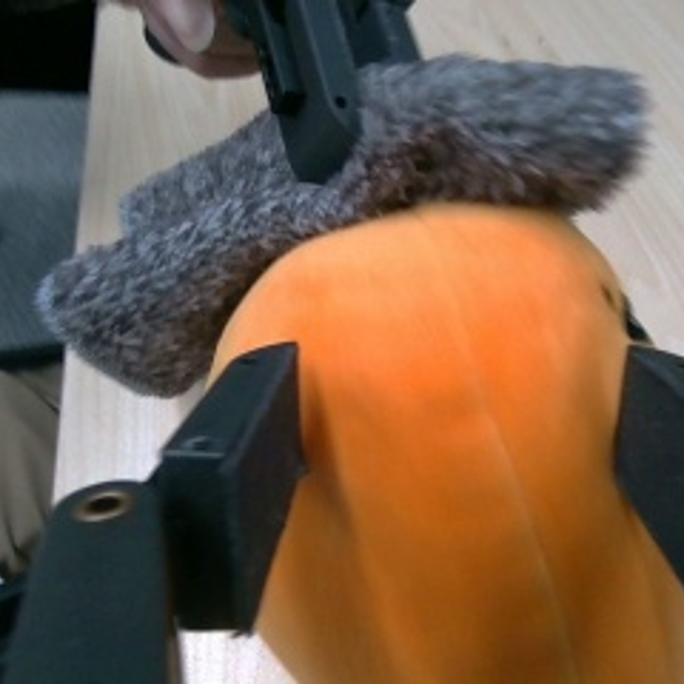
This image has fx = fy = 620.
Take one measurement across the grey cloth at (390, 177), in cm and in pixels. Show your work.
Physical span ≈ 13.8 cm
Edges: (51, 328), (624, 74)
Apparent span = √((624 − 51)² + (328 − 74)²) = 627 px
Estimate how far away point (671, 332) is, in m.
0.268
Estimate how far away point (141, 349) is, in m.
0.150
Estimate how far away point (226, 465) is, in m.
0.065
